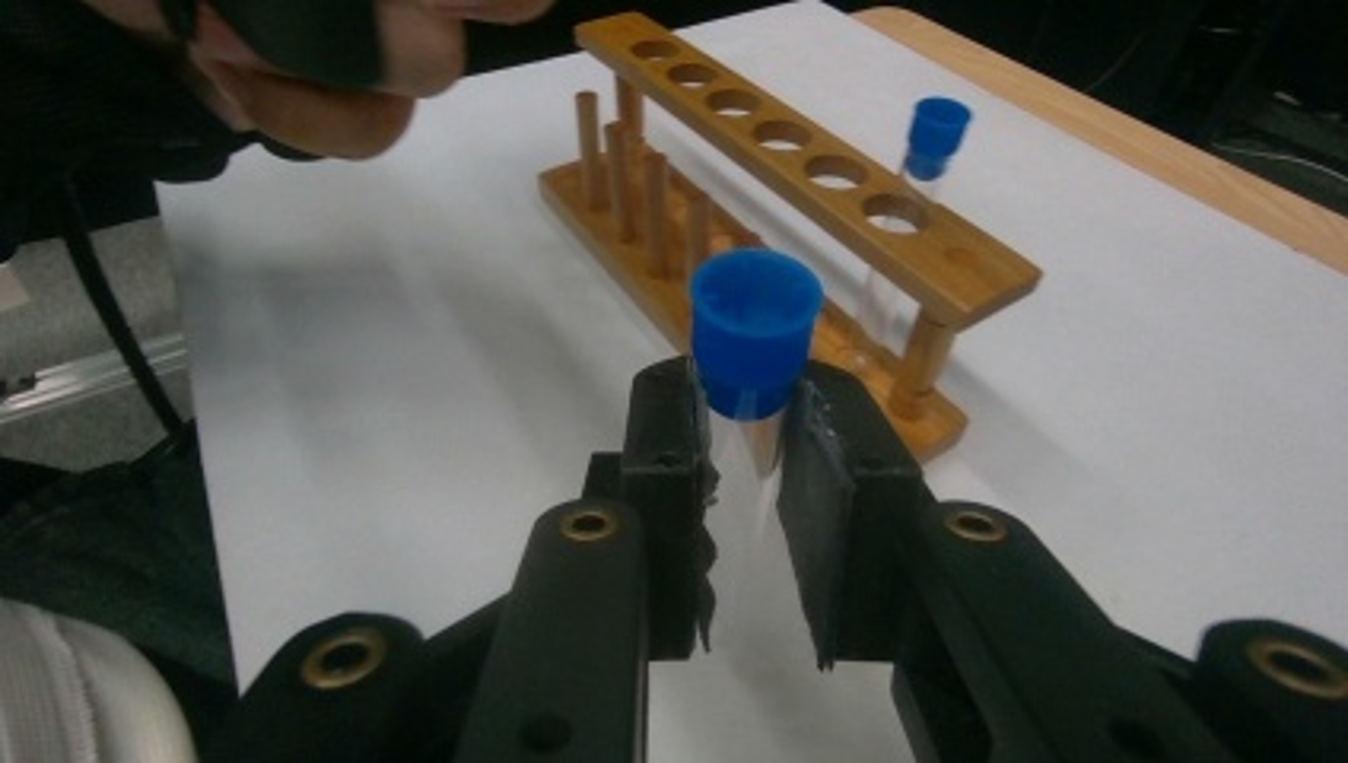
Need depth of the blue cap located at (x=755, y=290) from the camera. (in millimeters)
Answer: Approximately 75 mm.
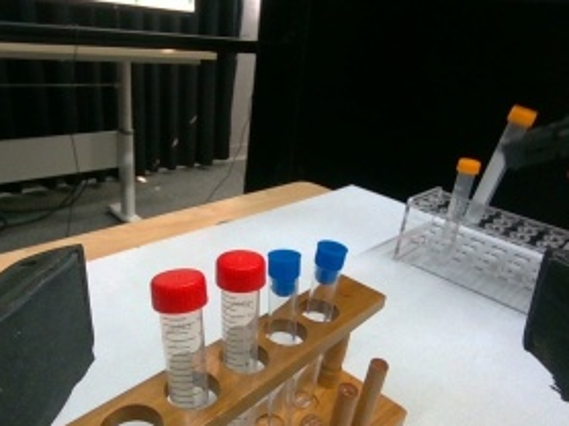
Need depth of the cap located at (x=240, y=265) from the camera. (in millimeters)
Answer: Approximately 183 mm.
